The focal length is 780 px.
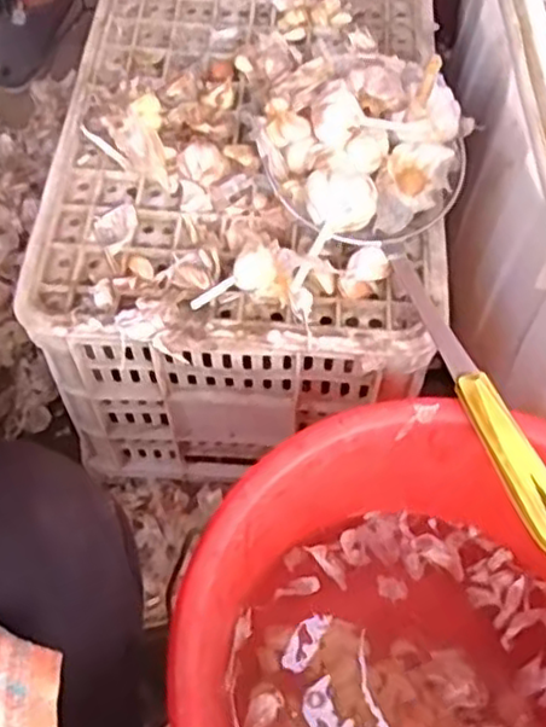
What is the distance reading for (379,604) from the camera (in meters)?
0.75

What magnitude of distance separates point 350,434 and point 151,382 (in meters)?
0.22

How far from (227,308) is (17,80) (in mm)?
749

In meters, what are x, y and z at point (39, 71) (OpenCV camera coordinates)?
(-0.346, -0.431, 1.153)

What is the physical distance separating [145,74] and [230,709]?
1.926 ft

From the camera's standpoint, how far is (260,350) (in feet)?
2.07

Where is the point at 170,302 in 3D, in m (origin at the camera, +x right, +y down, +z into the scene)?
(-0.082, -0.049, 0.625)

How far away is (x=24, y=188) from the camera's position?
948 millimetres

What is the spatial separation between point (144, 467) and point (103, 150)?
0.33m

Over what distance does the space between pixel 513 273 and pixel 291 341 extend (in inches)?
7.52

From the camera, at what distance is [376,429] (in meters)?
0.56

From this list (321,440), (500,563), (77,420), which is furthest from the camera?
(77,420)

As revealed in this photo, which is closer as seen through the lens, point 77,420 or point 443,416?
point 443,416

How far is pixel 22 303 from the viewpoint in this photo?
62.5 cm

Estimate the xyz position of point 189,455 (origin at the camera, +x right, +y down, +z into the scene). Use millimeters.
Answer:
(-89, 97, 823)

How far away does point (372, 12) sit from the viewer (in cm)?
82.3

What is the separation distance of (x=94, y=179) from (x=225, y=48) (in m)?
0.21

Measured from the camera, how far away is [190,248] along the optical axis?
0.66 meters

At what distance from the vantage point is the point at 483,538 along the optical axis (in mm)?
689

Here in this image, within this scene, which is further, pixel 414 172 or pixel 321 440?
pixel 414 172

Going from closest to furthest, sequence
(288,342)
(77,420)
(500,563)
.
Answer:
(288,342) < (500,563) < (77,420)

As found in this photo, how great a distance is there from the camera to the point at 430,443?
1.925 ft

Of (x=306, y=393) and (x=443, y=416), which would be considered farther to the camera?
(x=306, y=393)
